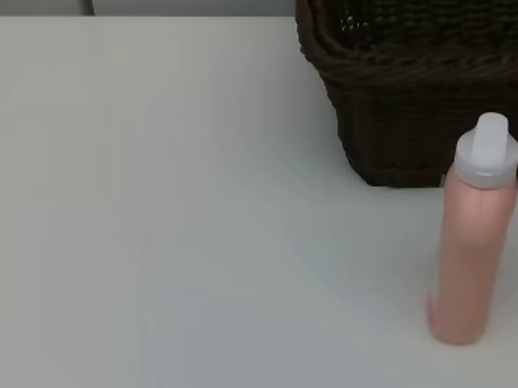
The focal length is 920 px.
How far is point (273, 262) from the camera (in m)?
0.505
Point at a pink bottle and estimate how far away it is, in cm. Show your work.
Position in the image: (474, 234)
Opposite edges: (443, 225), (506, 233)
Apparent span = √((506 - 443)² + (233 - 225)²) = 64 px
Physical span ≈ 2.8 cm
Distance from the camera = focal length · physical span / apparent span = 920 · 2.8 / 64 = 40.2 cm
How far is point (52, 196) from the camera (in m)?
0.538
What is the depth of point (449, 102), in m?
0.480
